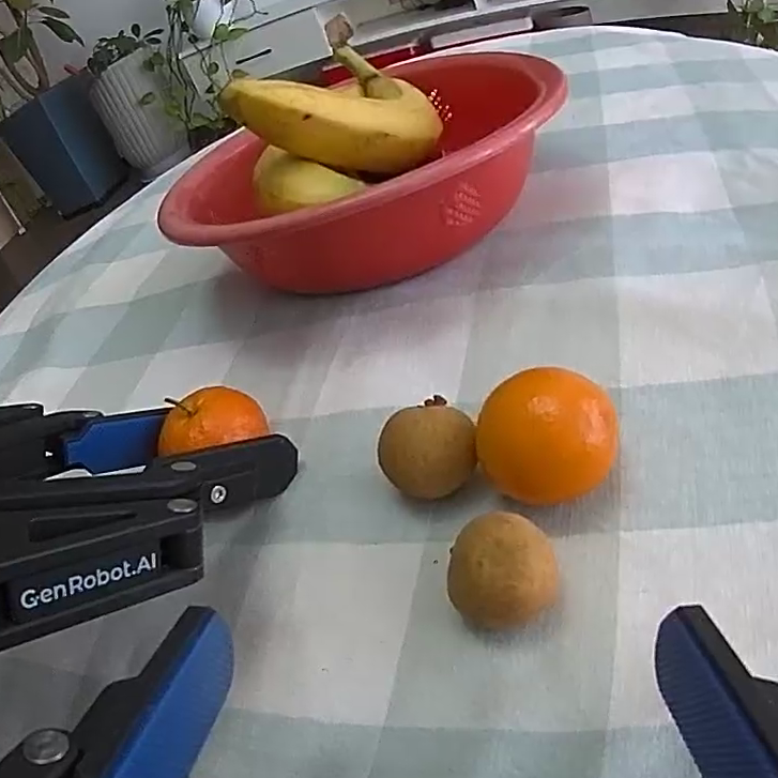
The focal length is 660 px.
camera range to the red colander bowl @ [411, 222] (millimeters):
233
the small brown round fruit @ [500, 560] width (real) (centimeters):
2.5
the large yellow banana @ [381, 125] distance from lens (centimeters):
23.8
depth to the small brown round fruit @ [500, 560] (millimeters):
144
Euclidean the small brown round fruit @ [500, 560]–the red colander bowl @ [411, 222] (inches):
5.6
